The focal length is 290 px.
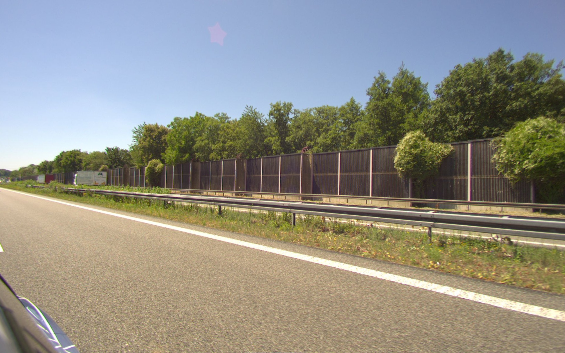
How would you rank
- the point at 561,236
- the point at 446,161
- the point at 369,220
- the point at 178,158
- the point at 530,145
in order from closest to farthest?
the point at 561,236, the point at 369,220, the point at 530,145, the point at 446,161, the point at 178,158

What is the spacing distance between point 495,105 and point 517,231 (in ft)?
79.8

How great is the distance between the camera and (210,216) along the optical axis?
11.0 metres

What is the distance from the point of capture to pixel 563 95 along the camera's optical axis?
2361 cm

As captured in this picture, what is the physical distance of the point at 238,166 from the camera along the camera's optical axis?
4313 centimetres

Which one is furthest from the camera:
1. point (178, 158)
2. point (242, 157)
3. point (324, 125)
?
point (178, 158)

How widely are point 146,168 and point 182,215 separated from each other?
5453cm

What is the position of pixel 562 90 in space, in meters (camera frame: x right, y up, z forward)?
(22.46, 6.53, 23.16)

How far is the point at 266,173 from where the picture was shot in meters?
39.2

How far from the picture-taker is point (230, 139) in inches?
1952

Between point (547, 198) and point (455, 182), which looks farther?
point (455, 182)

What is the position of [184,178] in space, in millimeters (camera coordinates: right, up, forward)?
(-16837, -464, 52570)

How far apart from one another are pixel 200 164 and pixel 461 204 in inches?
1596

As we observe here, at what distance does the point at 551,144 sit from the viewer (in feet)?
61.7

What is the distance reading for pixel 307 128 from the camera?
127 ft

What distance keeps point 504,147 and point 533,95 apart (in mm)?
8238

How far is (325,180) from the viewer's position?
109ft

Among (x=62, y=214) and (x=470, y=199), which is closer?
(x=62, y=214)

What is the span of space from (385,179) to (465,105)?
8.94m

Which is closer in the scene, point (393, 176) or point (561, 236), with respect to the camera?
point (561, 236)

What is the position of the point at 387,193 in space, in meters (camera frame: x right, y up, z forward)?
(10.10, -1.60, 27.15)

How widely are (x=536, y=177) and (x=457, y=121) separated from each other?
7425mm

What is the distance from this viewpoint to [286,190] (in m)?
35.9
